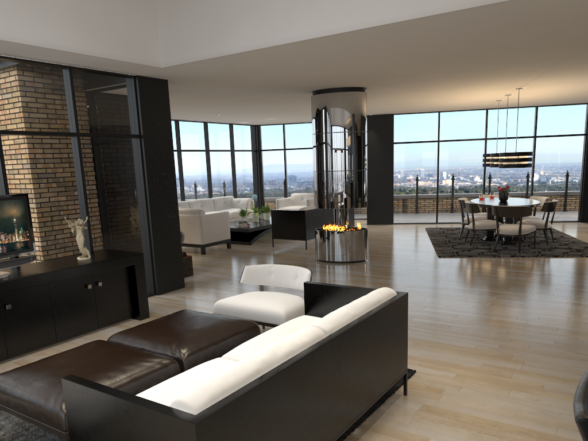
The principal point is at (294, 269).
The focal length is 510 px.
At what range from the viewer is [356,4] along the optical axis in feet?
14.2

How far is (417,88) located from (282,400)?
719 centimetres

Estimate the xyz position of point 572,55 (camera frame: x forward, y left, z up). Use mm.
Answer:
(5873, -3230, 2475)

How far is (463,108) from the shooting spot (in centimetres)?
1187

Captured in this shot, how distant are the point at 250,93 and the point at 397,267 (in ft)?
11.7

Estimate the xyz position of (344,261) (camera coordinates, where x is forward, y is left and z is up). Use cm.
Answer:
(830, -82, 12)

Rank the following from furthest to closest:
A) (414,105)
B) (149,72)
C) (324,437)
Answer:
(414,105) → (149,72) → (324,437)

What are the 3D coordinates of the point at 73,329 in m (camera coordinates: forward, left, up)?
(4.99, 2.17, -0.60)

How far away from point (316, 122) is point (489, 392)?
5571mm

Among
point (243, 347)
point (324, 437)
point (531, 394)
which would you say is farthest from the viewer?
point (531, 394)

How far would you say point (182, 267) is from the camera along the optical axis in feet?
22.9

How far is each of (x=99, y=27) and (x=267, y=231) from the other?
6.29 m

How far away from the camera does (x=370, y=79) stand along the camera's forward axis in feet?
23.2

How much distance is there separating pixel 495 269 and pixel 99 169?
18.2 feet

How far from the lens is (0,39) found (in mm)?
4259

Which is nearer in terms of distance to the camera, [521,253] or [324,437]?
[324,437]

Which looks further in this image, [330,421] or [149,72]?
[149,72]

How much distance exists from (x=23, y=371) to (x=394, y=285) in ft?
15.5

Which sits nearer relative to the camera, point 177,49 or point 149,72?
point 177,49

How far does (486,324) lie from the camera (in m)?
5.01

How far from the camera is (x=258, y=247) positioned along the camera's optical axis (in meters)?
10.2

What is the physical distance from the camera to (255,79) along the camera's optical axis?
22.0 ft

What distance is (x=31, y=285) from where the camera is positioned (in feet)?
14.8
